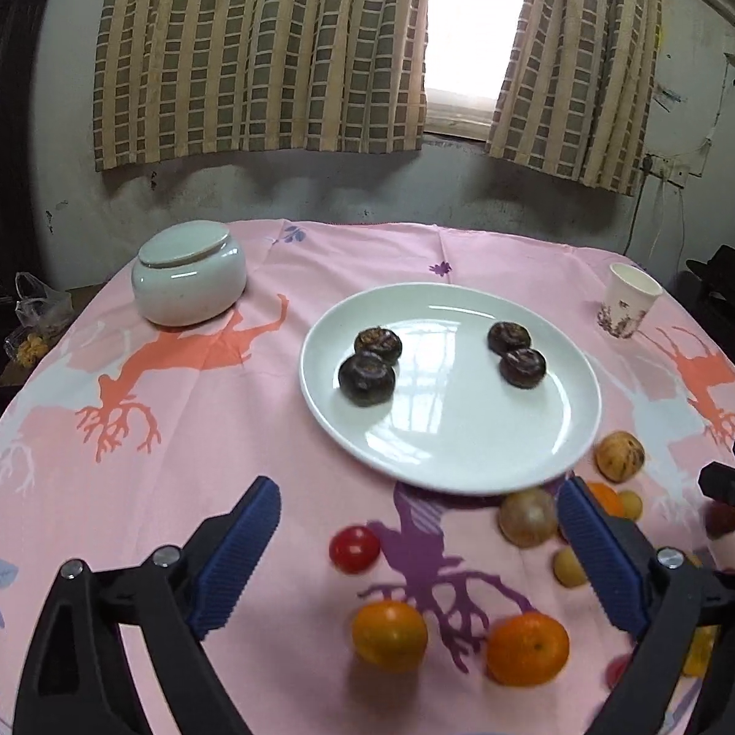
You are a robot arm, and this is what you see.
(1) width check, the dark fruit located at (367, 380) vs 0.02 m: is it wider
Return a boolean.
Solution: True
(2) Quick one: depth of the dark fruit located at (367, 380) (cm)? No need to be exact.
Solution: Roughly 28 cm.
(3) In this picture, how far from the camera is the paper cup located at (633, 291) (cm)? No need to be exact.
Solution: The depth is 37 cm.
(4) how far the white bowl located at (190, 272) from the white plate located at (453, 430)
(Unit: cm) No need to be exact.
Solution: roughly 29 cm
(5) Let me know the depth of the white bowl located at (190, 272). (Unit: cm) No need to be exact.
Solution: That's 32 cm.
